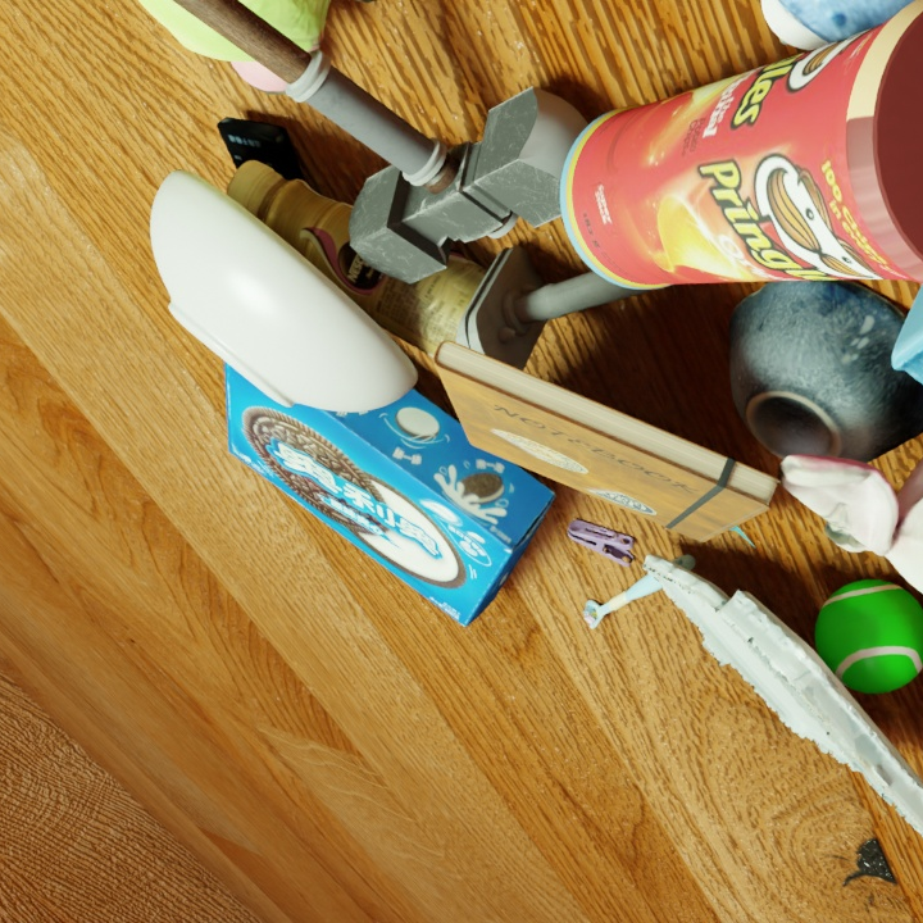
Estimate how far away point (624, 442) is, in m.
0.628
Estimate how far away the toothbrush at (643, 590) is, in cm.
83.1
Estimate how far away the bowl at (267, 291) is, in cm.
67.4
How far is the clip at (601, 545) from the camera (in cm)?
80.9
